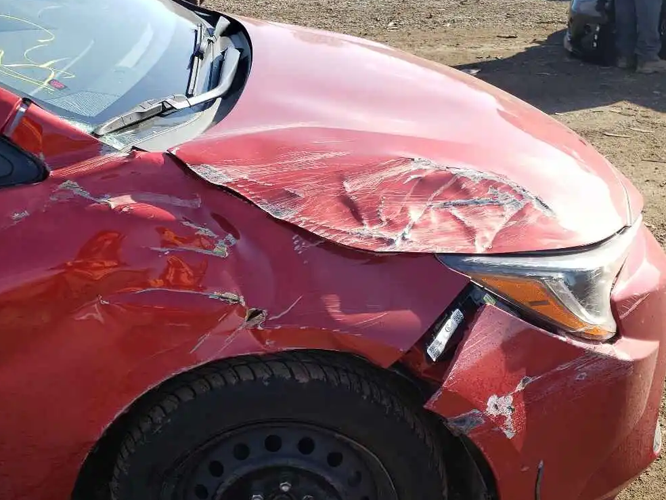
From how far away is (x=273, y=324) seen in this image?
1.97 meters

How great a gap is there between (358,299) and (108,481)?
822mm

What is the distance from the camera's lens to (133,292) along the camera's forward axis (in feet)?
6.44

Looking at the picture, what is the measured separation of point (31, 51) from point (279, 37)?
0.99 meters

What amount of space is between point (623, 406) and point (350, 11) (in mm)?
8649

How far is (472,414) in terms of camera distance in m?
2.04

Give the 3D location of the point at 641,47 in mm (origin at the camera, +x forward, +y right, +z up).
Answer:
(7625, 2641, 1728)

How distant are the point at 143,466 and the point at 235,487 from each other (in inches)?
9.0

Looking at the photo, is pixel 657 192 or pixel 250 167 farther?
pixel 657 192

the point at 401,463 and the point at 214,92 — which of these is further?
the point at 214,92

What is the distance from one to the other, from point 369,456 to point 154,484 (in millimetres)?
519

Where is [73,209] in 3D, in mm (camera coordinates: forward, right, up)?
(1974, -571, 88)

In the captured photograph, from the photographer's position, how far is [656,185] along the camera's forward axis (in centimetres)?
524

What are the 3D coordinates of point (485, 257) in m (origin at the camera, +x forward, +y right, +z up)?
(2.08, 0.36, -0.02)

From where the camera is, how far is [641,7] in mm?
7500

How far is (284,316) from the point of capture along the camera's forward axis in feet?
6.48

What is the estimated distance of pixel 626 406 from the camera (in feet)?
7.33

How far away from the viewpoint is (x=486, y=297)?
6.72 feet

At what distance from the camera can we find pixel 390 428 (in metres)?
2.07

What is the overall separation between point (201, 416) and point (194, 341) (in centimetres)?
19

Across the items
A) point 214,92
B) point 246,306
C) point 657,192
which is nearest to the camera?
point 246,306

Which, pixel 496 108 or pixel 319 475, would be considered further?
pixel 496 108

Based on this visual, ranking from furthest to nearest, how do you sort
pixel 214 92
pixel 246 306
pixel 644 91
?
1. pixel 644 91
2. pixel 214 92
3. pixel 246 306
